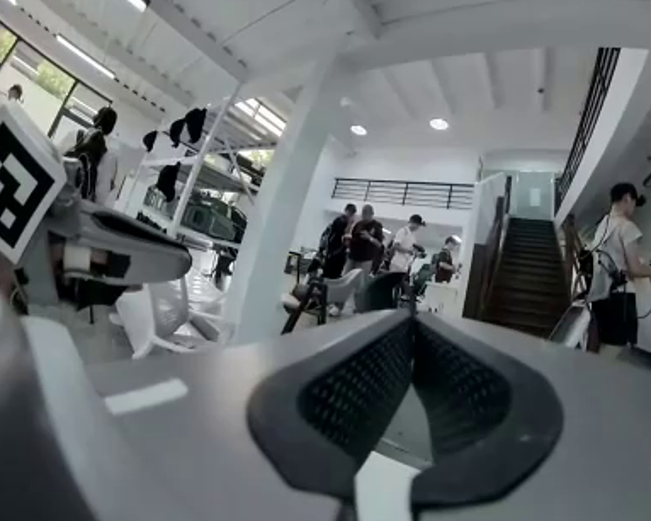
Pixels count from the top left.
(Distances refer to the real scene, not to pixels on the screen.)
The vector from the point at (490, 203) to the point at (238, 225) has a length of 3.20 meters.
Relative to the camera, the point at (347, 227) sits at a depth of 4.00 meters.
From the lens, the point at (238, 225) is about 1.79 meters away.
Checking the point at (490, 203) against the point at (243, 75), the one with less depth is the point at (243, 75).
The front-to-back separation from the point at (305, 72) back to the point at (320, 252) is 2.27 meters.
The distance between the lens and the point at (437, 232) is 5.56 meters.
